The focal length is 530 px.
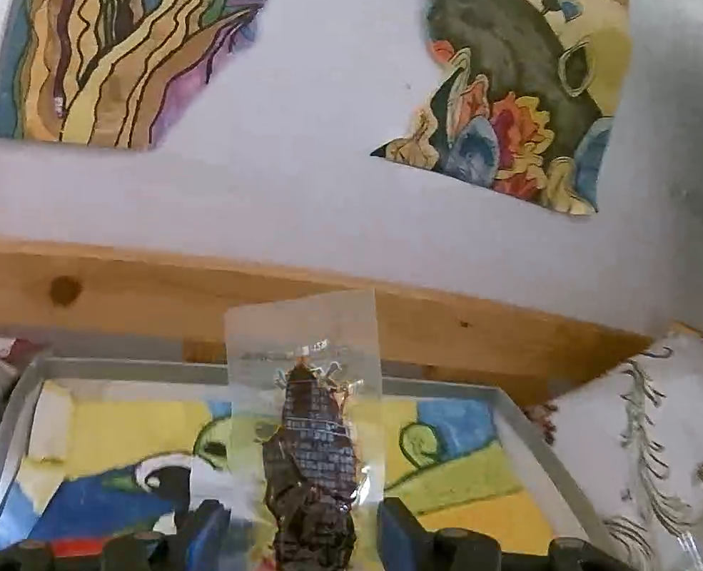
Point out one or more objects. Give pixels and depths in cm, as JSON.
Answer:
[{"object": "dark snack", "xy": [315, 502], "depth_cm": 13.3}, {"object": "wooden rail", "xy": [154, 288], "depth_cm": 32.3}, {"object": "tray", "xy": [532, 438], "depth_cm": 37.1}]

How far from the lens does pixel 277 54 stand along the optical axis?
0.373m

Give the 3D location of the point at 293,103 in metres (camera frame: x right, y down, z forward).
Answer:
(-0.041, -0.140, 0.387)

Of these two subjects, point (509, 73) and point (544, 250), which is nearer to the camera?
point (509, 73)

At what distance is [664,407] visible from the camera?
13.48 inches

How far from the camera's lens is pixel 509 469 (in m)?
0.373

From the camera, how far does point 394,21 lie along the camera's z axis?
15.38 inches

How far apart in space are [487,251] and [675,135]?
0.960 ft

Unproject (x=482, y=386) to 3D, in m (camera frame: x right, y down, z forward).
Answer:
(0.106, 0.078, 0.410)

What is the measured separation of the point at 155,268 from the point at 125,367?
0.227 feet

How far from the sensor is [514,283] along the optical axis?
49.2 cm

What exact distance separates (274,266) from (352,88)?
0.159m

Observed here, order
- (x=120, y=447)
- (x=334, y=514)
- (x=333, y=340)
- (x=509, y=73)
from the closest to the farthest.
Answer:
(x=334, y=514)
(x=333, y=340)
(x=120, y=447)
(x=509, y=73)

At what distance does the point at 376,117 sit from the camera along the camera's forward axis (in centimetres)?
41.0

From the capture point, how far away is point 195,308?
1.103 ft

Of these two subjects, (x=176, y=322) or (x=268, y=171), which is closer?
(x=176, y=322)

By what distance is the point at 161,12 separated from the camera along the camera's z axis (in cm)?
33.5

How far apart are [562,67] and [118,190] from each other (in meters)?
0.402
